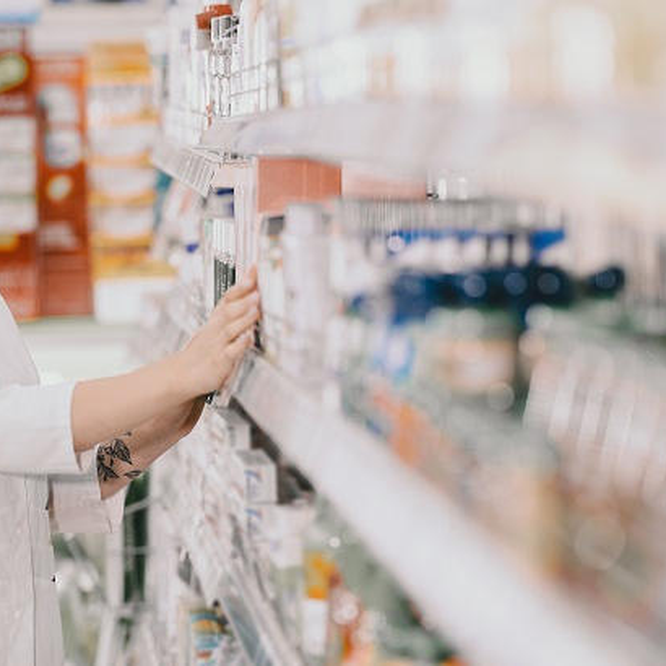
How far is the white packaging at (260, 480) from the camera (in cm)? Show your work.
Edges: (257, 449), (257, 504)
True span ~ 7.4 cm
Apparent span = 504 - 449 = 55 px
Focal length ~ 1540 px
Depth = focal length * true span / apparent span = 1540 * 7.4 / 55 = 207.2 cm
